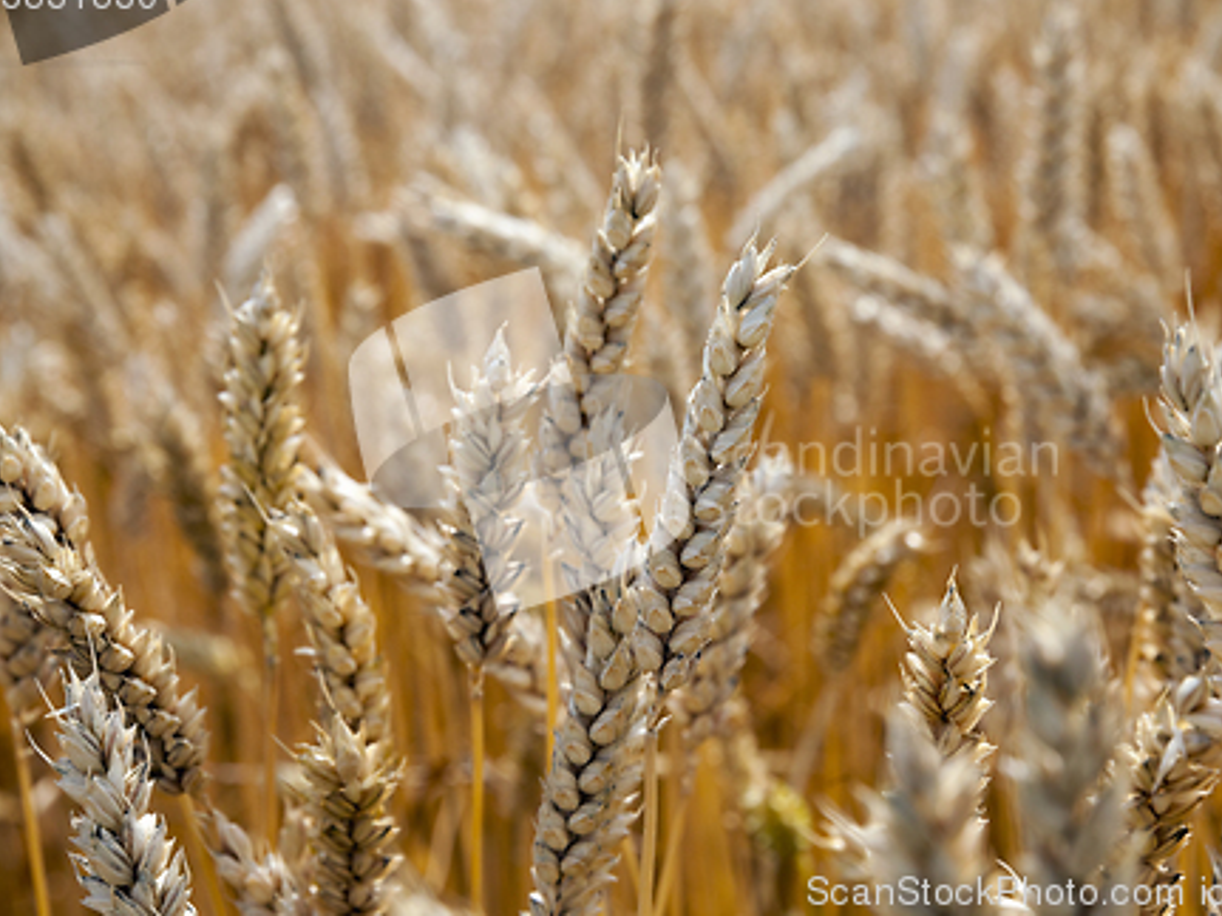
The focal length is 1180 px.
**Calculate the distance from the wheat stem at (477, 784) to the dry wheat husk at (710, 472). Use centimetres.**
10.1 cm

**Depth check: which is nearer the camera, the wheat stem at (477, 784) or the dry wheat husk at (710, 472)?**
the dry wheat husk

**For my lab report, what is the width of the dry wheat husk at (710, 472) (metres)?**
0.012 m

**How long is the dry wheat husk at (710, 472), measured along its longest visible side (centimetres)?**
8.4 cm

